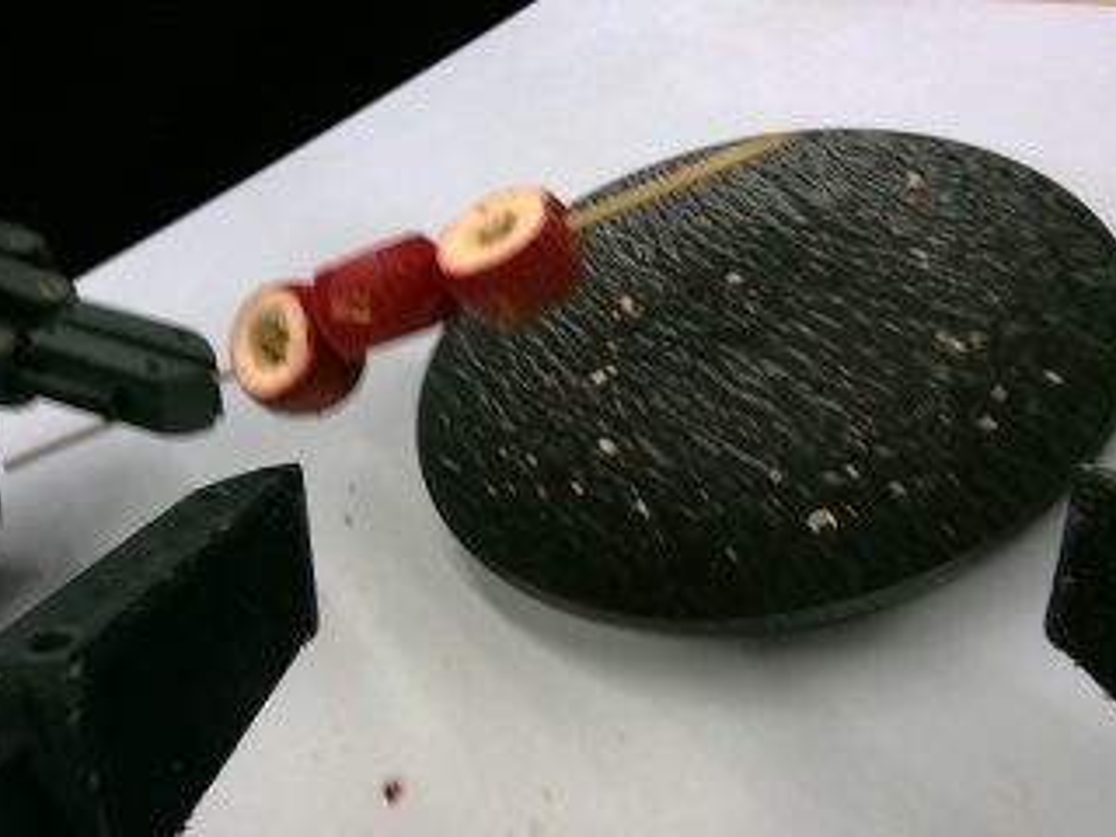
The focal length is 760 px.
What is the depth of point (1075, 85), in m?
0.294
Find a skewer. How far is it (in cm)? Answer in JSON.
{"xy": [737, 155], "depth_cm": 27.9}
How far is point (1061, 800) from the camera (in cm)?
14.3
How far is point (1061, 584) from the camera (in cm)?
8.5
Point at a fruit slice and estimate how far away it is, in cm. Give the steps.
Position in the image: (510, 252)
Opposite edges: (444, 282), (572, 234)
Size in the image = sqrt((572 - 444)^2 + (282 - 234)^2) = 137 px
True size ≈ 2.8 cm
Depth = focal length * true size / size in the image = 760 * 2.8 / 137 = 15.5 cm
